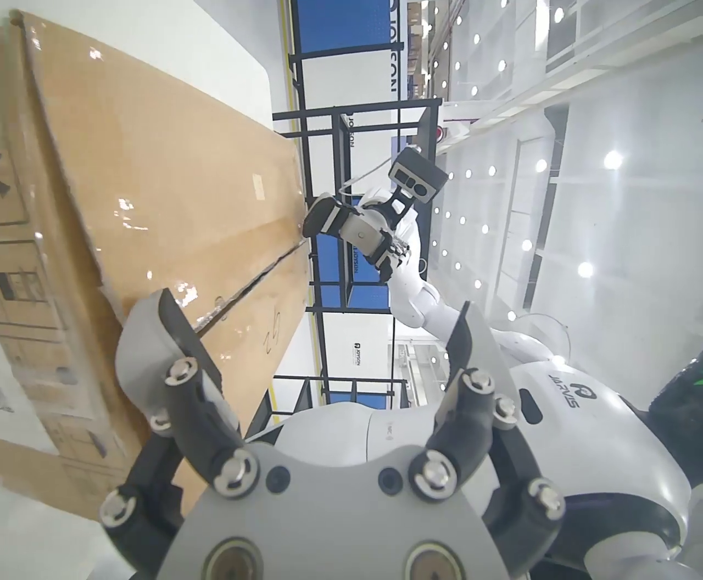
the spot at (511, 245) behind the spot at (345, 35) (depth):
2.218 metres
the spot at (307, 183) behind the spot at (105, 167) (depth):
2.993 metres
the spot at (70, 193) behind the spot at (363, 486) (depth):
0.021 metres
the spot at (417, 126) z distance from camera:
1.070 metres
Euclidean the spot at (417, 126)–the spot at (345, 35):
2.227 metres
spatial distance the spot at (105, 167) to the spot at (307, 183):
3.260 metres
